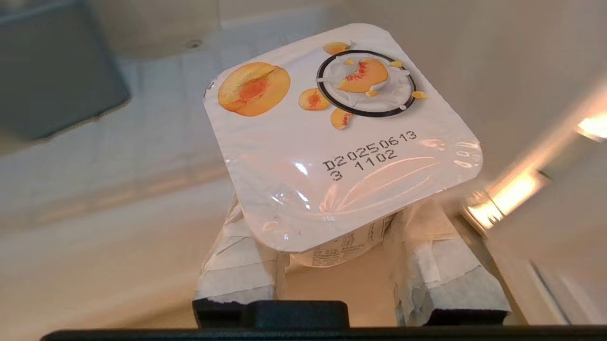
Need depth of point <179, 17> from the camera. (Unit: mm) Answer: 254
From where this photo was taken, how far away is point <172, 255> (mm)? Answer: 164
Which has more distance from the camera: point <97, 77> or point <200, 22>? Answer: point <200, 22>
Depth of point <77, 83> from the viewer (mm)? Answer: 196
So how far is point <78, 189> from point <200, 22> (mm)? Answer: 168
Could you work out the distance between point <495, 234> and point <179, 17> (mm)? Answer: 280
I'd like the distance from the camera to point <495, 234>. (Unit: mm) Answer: 179
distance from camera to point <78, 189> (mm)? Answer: 185
